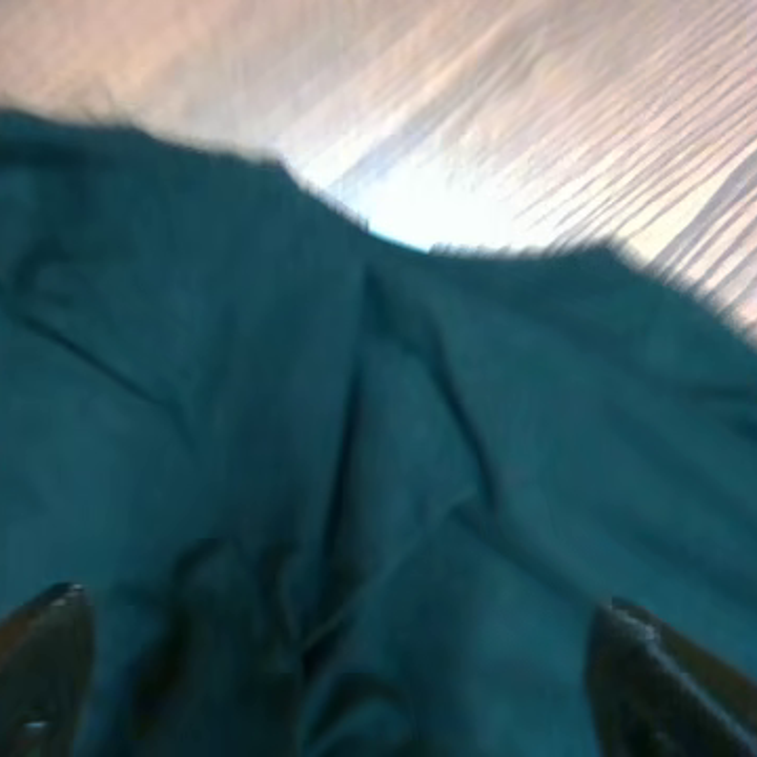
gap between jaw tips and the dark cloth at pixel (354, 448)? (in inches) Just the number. 6.5
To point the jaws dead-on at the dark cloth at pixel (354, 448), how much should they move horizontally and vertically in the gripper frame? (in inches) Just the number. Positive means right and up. (0.1, -2.6)
